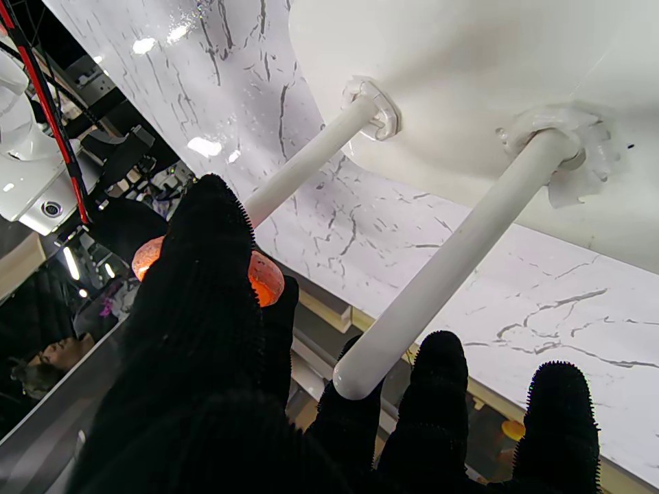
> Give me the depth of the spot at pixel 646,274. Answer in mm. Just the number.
159
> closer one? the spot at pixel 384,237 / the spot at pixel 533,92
spot at pixel 533,92
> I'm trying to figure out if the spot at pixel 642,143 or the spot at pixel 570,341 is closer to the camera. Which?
spot at pixel 642,143
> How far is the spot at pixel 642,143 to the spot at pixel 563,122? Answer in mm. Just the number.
18
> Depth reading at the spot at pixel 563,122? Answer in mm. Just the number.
97
